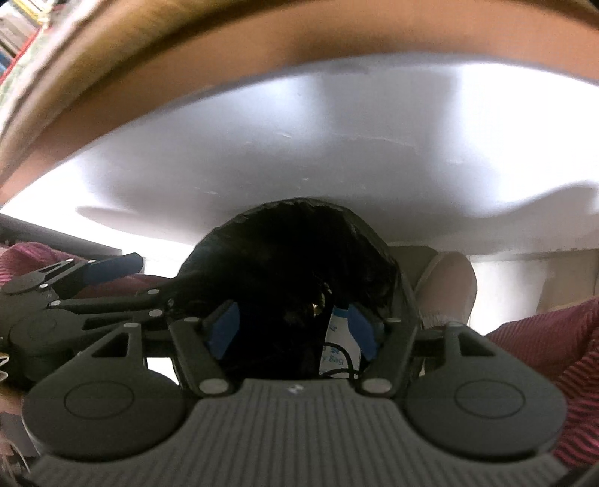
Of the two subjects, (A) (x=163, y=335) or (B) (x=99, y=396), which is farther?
(A) (x=163, y=335)

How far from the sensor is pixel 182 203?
0.327 m

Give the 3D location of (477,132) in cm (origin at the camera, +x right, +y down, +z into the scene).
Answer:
(12.7, -7.4, 15.6)

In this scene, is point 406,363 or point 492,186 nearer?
point 406,363

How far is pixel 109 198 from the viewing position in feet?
1.027

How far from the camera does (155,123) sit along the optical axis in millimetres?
169

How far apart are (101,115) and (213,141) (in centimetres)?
9.1

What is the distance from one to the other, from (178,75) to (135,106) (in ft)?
0.126

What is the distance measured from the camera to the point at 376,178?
242mm

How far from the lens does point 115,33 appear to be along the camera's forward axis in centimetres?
6.9

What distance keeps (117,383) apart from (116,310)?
8.4cm

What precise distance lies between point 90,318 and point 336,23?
16.2cm

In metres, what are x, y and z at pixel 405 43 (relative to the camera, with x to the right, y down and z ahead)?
(0.043, -0.076, 0.083)

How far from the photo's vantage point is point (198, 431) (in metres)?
0.040

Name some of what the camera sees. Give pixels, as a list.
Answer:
- thin black cord [349, 361]

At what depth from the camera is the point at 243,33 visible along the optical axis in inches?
3.29

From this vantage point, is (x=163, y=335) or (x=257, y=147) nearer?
(x=163, y=335)

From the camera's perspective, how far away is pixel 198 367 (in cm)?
6.2
